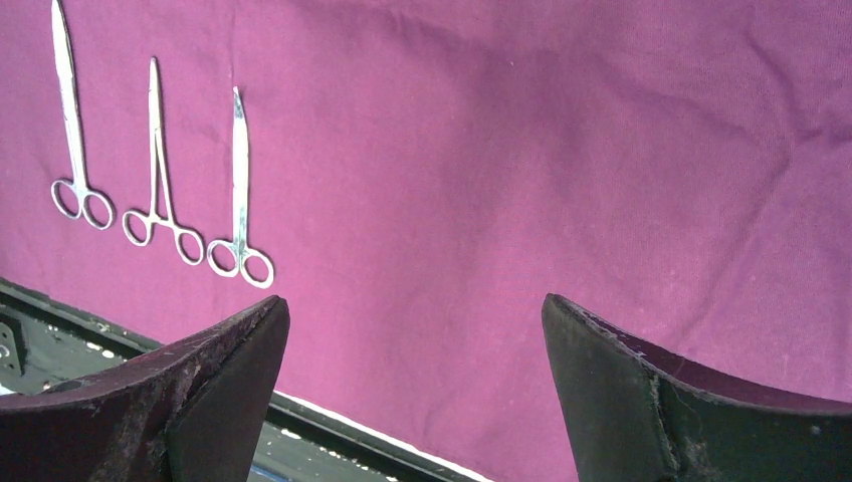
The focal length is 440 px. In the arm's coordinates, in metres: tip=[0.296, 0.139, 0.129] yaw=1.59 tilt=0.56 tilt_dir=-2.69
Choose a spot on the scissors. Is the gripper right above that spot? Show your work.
Scissors: pixel (83, 193)
Spot straight below the gripper: (467, 213)
Error right in the image ≈ -0.291 m
Error up in the image ≈ -0.009 m, ignoring height (the point only appears above the landing spot because of the viewpoint)
Image right, in the arm's axes = (cos(yaw), sin(yaw)) = (cos(1.59), sin(1.59)) = (-0.019, 1.000)
Image up, in the arm's axes = (-sin(yaw), cos(yaw)) = (-1.000, -0.019)
Move = error right * image right + error up * image up = -0.291 * (-0.019, 1.000) + (-0.009) * (-1.000, -0.019) = (0.015, -0.291) m
Goal = tip + move = (0.296, 0.139) + (0.015, -0.291) = (0.311, -0.152) m
Length of the move = sqrt(0.015^2 + (-0.291)^2) = 0.291 m
Lined up (within 0.02 m)? 0.291 >= 0.02, so no
